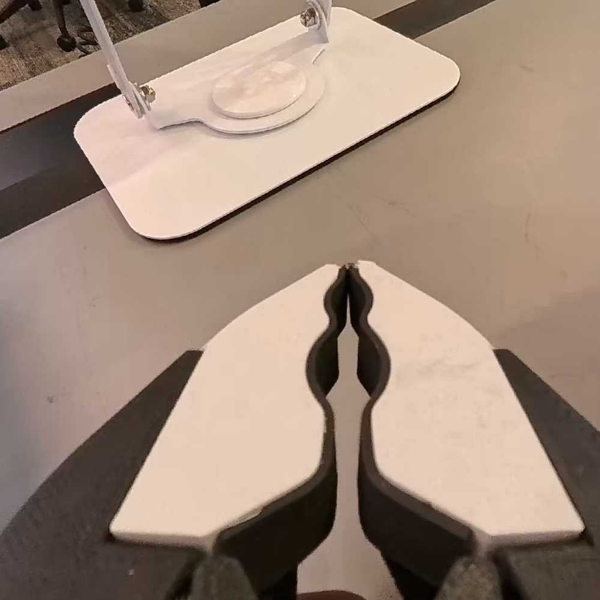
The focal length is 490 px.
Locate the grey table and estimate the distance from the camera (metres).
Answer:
(587, 105), 0.266 metres

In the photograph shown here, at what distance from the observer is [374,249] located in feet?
0.77

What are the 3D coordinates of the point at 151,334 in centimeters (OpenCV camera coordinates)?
(-6.7, 1.6, 23.2)

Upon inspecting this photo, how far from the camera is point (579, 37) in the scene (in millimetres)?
308

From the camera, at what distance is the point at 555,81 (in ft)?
0.93

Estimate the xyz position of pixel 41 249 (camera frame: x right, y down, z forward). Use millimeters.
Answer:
(-139, -28, 285)

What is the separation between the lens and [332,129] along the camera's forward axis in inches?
11.50

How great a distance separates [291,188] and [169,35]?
0.768 feet

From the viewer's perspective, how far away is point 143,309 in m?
0.24

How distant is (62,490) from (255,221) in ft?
0.67

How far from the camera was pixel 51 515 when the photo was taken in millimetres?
69

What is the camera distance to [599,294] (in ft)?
0.63

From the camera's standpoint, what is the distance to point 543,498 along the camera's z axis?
6.4cm
